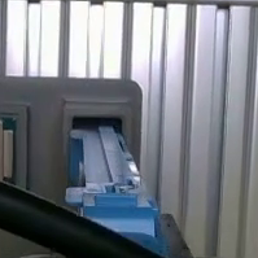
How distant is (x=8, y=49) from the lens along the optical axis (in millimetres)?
317

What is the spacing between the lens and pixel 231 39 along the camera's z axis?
0.330 m

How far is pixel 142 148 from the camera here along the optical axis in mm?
333

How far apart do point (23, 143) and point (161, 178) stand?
92 millimetres

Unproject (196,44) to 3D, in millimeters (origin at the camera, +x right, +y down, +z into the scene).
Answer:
(42, -54, 329)

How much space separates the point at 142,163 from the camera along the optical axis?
1.097 ft

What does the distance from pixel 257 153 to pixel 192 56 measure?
0.076m

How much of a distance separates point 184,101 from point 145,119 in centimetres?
2.7

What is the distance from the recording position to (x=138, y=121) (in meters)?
0.328

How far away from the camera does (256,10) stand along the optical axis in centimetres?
33.0

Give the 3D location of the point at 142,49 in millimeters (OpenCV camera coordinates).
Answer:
(8, -51, 326)

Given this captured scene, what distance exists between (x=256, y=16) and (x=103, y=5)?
9.8 centimetres

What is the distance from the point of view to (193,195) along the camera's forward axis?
34.0cm

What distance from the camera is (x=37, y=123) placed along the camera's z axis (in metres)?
0.316

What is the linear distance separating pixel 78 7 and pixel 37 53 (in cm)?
4.0

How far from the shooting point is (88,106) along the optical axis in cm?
29.1

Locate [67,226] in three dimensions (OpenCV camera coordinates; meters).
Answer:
(-0.010, 0.015, 0.082)
